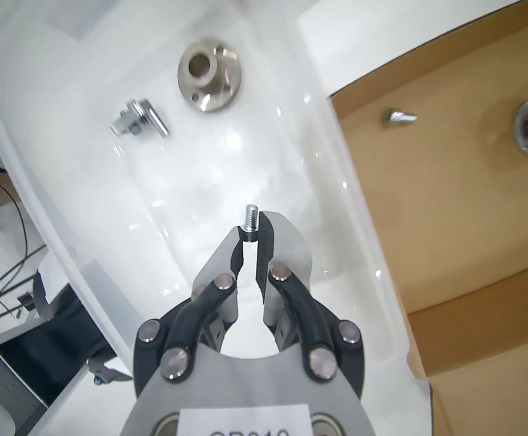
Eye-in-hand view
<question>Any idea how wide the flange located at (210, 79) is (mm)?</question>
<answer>56 mm</answer>
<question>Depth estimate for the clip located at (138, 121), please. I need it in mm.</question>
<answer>Approximately 185 mm.</answer>
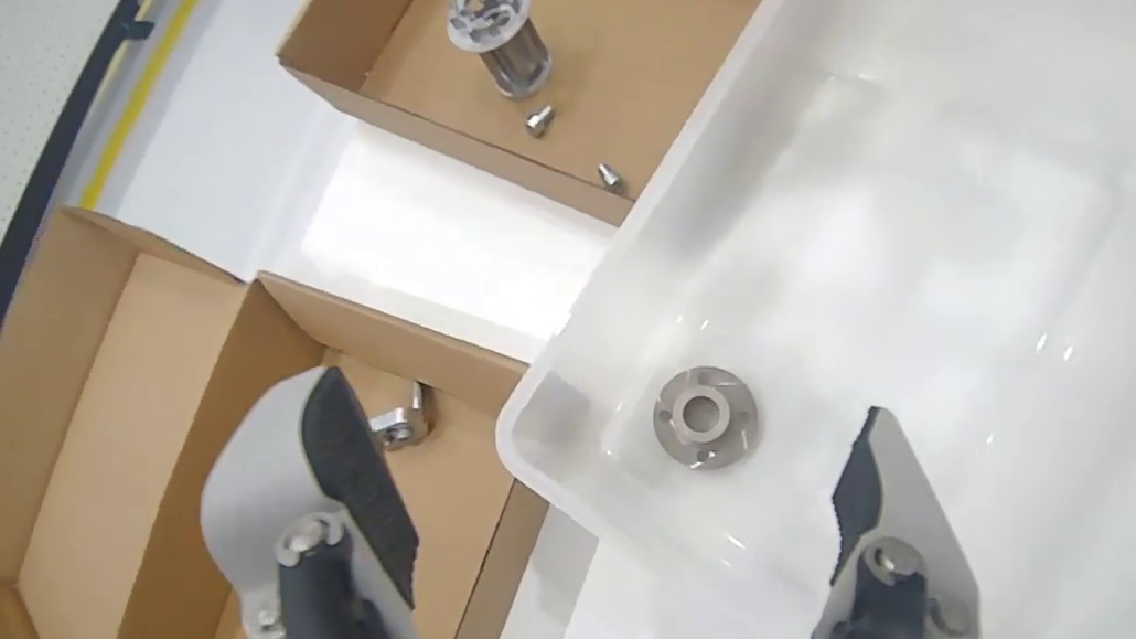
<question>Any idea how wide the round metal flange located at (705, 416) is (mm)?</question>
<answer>54 mm</answer>
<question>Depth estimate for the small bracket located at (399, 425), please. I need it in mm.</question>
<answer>Approximately 322 mm.</answer>
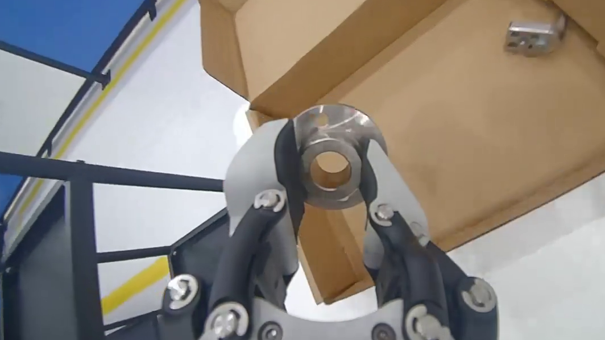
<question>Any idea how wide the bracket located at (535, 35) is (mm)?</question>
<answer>29 mm</answer>
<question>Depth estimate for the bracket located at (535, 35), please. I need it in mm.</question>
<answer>Approximately 219 mm.</answer>
